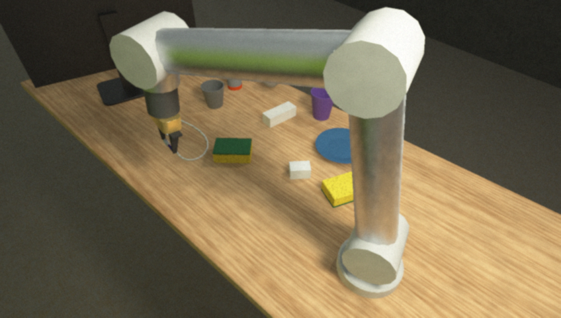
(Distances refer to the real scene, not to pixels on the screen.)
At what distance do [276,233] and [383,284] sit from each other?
0.887 ft

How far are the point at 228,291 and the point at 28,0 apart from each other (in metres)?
1.39

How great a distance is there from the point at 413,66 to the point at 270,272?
1.717 ft

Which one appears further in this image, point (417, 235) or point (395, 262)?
point (417, 235)

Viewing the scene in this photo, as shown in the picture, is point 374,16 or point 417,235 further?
point 417,235

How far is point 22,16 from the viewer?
101.2cm

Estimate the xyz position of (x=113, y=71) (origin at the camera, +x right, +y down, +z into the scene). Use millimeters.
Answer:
(-664, -348, 1397)

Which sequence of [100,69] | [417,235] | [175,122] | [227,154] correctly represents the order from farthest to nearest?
[100,69], [227,154], [417,235], [175,122]

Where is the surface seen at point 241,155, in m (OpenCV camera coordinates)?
(-0.109, -0.010, 0.993)

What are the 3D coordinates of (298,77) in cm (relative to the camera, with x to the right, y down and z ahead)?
(2.6, -11.6, 50.0)

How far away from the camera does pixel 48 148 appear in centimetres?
246.8

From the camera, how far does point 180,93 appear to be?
1.28 metres

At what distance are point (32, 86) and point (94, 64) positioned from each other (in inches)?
12.74

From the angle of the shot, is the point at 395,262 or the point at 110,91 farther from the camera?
the point at 110,91

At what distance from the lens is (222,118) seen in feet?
3.84

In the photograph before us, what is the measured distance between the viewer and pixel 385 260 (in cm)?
63.3

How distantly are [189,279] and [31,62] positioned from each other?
1.17 meters

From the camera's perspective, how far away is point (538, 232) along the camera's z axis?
846mm

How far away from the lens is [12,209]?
2.08m

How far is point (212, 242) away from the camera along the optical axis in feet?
2.69

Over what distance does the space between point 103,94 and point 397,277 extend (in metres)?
1.13

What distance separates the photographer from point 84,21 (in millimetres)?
1098

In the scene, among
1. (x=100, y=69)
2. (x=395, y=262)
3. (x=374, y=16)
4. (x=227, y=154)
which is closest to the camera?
(x=374, y=16)
